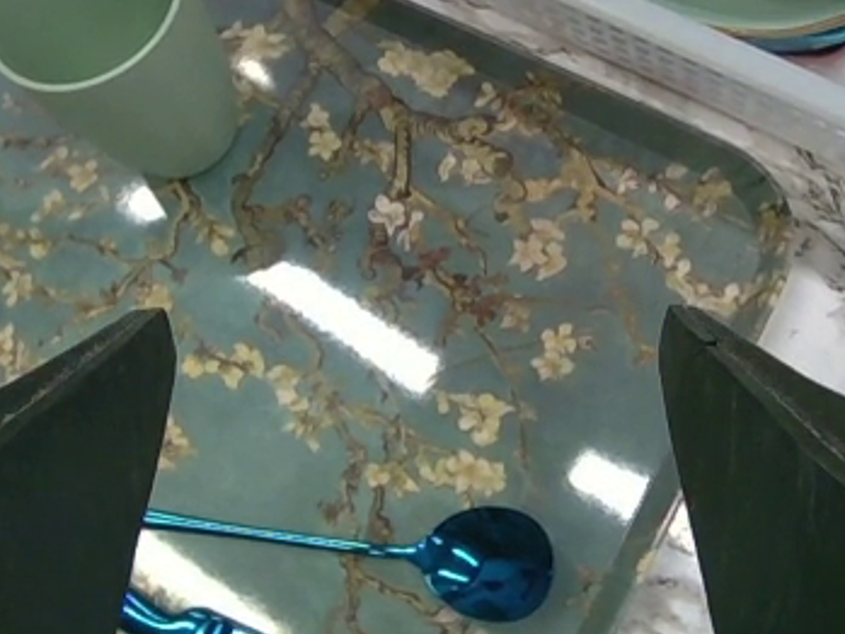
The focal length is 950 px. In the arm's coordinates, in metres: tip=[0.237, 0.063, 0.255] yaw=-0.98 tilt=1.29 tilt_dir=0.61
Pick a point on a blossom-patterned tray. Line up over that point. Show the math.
Blossom-patterned tray: pixel (432, 260)
Going straight down, the gripper lands at: (497, 503)
Error right in the image ≈ -0.026 m
Error up in the image ≈ 0.102 m
Image right, in the arm's axes = (cos(yaw), sin(yaw)) = (cos(-0.98), sin(-0.98)) = (0.557, -0.830)
Image up, in the arm's axes = (-sin(yaw), cos(yaw)) = (0.830, 0.557)
Move = error right × image right + error up × image up = -0.026 × (0.557, -0.830) + 0.102 × (0.830, 0.557) = (0.070, 0.078) m
Target = tip + move = (0.237, 0.063) + (0.070, 0.078) = (0.307, 0.141) m
Distance to move = √(0.070² + 0.078²) = 0.105 m
Lined up before the move (within 0.02 m)? 0.105 ≥ 0.02, so no
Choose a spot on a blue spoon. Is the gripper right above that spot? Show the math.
Blue spoon: pixel (485, 562)
Going straight down, the gripper lands at: (497, 503)
Error right in the image ≈ -0.004 m
Error up in the image ≈ -0.021 m
Image right, in the arm's axes = (cos(yaw), sin(yaw)) = (cos(-0.98), sin(-0.98)) = (0.557, -0.830)
Image up, in the arm's axes = (-sin(yaw), cos(yaw)) = (0.830, 0.557)
Move = error right × image right + error up × image up = -0.004 × (0.557, -0.830) + (-0.021) × (0.830, 0.557) = (-0.020, -0.008) m
Target = tip + move = (0.237, 0.063) + (-0.020, -0.008) = (0.217, 0.055) m
Distance to move = √((-0.020)² + (-0.008)²) = 0.022 m
Lined up (within 0.02 m)? 0.022 ≥ 0.02, so no
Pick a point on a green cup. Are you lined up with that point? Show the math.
Green cup: pixel (93, 20)
Going straight down, the gripper lands at: (497, 503)
Error right in the image ≈ -0.159 m
Error up in the image ≈ 0.191 m
Image right, in the arm's axes = (cos(yaw), sin(yaw)) = (cos(-0.98), sin(-0.98)) = (0.557, -0.830)
Image up, in the arm's axes = (-sin(yaw), cos(yaw)) = (0.830, 0.557)
Move = error right × image right + error up × image up = -0.159 × (0.557, -0.830) + 0.191 × (0.830, 0.557) = (0.070, 0.238) m
Target = tip + move = (0.237, 0.063) + (0.070, 0.238) = (0.307, 0.301) m
Distance to move = √(0.070² + 0.238²) = 0.248 m
Lined up (within 0.02 m)? 0.248 ≥ 0.02, so no
